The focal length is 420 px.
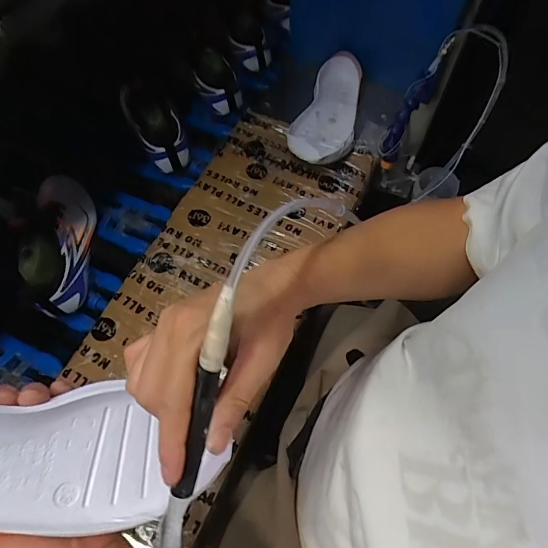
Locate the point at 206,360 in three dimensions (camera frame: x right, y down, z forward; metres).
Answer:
(-0.038, 0.049, 0.235)

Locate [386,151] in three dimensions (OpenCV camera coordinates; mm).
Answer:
(180, -197, 668)

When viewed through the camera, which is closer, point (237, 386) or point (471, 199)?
point (237, 386)

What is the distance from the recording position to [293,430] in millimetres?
485

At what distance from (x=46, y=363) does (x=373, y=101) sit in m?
0.684

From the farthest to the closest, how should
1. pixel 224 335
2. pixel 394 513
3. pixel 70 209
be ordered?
pixel 70 209
pixel 394 513
pixel 224 335

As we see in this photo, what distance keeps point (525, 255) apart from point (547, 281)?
0.043 metres

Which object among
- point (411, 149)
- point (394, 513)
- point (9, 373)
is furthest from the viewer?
point (411, 149)

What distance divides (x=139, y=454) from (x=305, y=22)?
0.726m

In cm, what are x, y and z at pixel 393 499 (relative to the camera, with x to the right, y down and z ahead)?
(7.7, 14.5, 26.8)

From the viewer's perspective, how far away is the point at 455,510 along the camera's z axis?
229mm

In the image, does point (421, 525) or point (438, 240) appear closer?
point (421, 525)

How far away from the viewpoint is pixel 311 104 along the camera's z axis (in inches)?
28.11

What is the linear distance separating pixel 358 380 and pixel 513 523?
193 millimetres

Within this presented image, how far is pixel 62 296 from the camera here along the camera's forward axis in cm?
54.6

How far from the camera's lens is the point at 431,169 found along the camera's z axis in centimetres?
72.1

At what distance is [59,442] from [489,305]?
0.305m

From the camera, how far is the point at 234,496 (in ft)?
1.714

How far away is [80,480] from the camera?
28.7 centimetres

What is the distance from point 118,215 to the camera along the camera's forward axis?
673 millimetres

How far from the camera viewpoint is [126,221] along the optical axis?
2.176 ft

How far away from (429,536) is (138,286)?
448 mm

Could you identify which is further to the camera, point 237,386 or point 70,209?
point 70,209
